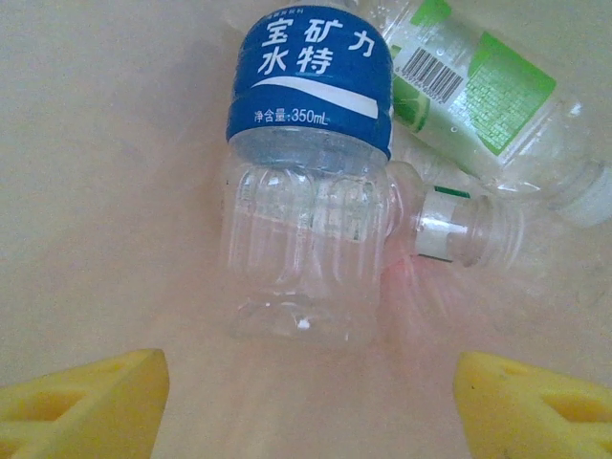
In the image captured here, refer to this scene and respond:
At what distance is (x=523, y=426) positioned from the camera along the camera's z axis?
0.065 metres

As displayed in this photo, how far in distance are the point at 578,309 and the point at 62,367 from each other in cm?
36.5

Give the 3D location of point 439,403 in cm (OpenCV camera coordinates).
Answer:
(9.0, 12.2, 25.7)

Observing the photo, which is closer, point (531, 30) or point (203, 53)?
point (531, 30)

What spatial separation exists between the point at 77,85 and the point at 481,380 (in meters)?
0.308

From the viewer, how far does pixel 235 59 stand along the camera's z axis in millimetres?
247

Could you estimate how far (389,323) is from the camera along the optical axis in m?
0.247

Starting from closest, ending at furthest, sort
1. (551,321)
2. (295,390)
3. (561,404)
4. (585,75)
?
1. (561,404)
2. (585,75)
3. (551,321)
4. (295,390)

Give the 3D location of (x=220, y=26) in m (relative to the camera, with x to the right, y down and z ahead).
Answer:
(-0.059, -0.133, 0.246)

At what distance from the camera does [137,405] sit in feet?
0.255

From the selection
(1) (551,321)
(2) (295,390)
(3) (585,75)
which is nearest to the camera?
(3) (585,75)

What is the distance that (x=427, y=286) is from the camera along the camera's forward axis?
0.241 m

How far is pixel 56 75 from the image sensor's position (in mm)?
269

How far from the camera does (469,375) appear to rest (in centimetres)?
8.7

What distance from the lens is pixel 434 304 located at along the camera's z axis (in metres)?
0.243

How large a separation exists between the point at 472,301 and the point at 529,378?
17.8 cm

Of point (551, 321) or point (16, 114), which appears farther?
point (16, 114)

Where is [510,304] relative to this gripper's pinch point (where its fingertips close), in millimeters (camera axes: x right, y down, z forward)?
(130, 16, 148)

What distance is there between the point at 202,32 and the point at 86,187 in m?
0.142

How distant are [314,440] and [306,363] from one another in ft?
0.208

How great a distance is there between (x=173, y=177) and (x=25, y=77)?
0.135m

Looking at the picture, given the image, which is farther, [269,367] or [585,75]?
[269,367]

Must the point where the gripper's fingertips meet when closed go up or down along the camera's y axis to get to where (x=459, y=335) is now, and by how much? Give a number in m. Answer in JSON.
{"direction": "down", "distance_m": 0.036}

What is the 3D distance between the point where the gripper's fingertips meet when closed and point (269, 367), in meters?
0.193

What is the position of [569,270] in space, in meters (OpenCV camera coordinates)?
(0.164, 0.028, 0.233)

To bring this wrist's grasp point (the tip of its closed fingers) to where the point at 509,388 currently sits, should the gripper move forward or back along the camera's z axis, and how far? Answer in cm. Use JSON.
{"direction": "back", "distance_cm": 2.2}

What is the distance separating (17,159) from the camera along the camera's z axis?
284 millimetres
